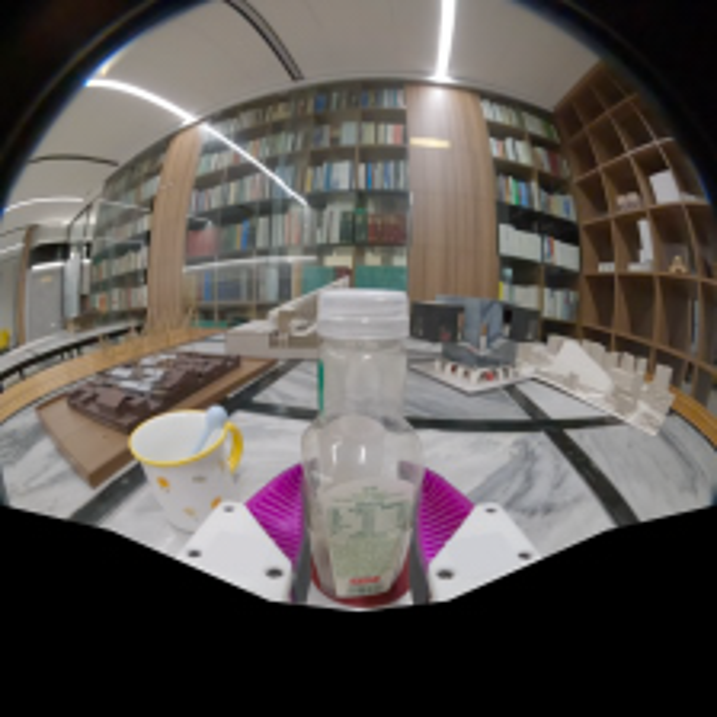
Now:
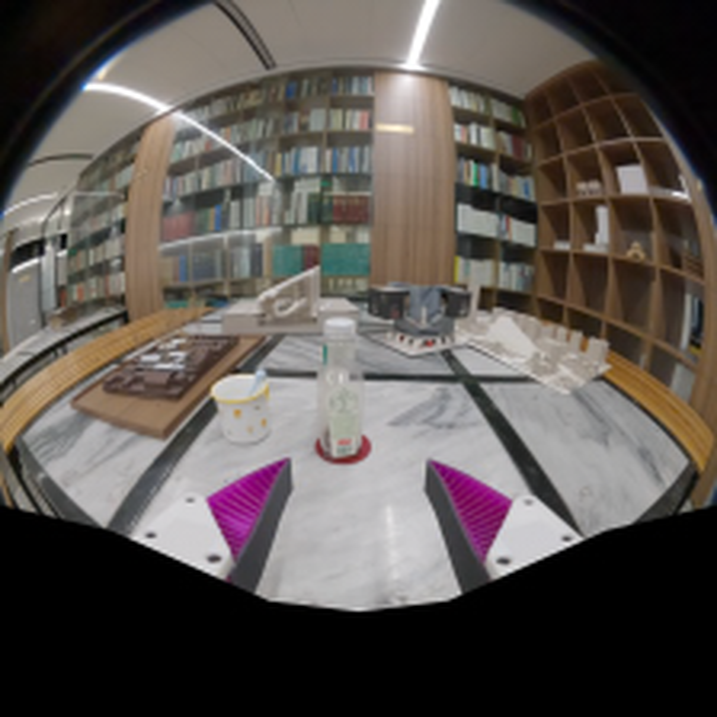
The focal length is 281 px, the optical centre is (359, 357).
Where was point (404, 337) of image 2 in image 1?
[458, 368]
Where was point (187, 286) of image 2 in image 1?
[212, 306]
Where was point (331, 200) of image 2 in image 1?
[365, 218]
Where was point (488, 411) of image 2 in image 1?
[588, 474]
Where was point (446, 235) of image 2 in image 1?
[489, 258]
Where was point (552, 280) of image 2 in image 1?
[596, 307]
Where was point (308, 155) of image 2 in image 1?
[340, 170]
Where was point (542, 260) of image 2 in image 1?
[586, 286]
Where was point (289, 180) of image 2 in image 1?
[321, 197]
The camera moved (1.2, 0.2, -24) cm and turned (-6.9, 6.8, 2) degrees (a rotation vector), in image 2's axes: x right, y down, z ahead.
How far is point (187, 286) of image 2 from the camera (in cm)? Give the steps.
Same point in image 1: (212, 306)
Lens distortion: too large to triangulate
Estimated depth ≈ 244.1 cm
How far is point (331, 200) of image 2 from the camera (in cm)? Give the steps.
Same point in image 1: (365, 218)
Lens distortion: too large to triangulate
Estimated depth ≈ 220.1 cm
